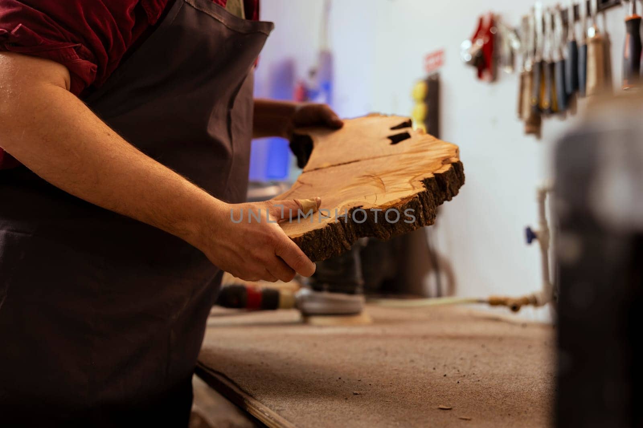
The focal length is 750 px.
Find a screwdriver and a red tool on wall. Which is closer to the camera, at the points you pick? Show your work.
Screwdriver: at (559, 61), depth ≈ 146.2 cm
Red tool on wall: at (482, 48), depth ≈ 169.8 cm
Compare the depths: 146.2 < 169.8
Closer to the camera: screwdriver
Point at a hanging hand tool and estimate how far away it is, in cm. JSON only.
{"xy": [530, 81], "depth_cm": 157.0}
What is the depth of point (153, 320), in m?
0.97
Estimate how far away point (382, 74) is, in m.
2.26
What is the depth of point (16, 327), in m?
0.88
